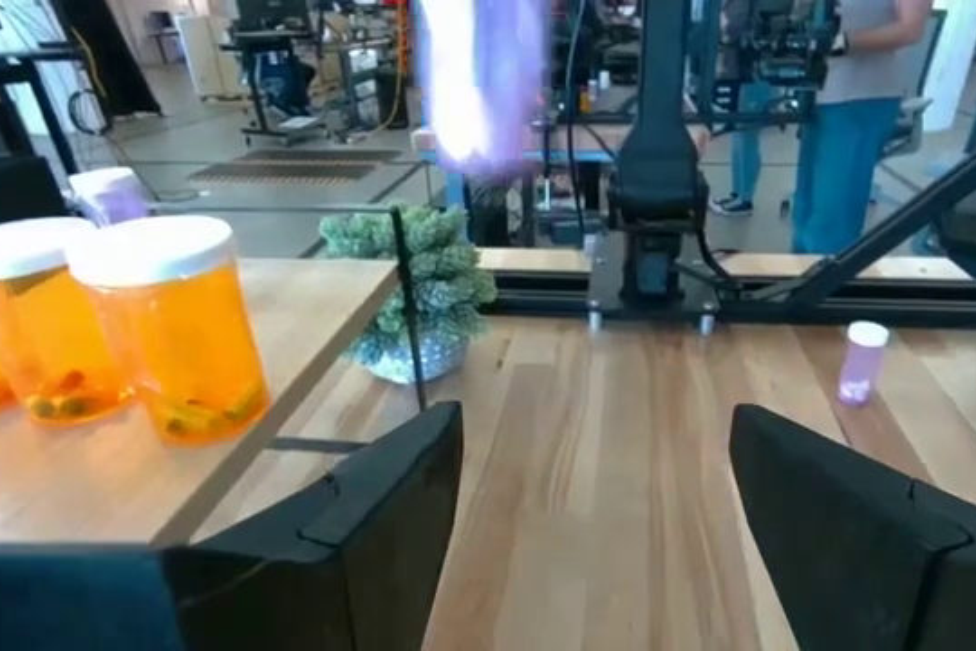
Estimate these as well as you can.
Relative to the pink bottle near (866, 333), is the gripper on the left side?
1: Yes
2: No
1
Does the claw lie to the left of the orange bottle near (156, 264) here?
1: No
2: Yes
1
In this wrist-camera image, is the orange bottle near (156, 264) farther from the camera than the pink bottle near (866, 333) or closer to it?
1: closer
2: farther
1
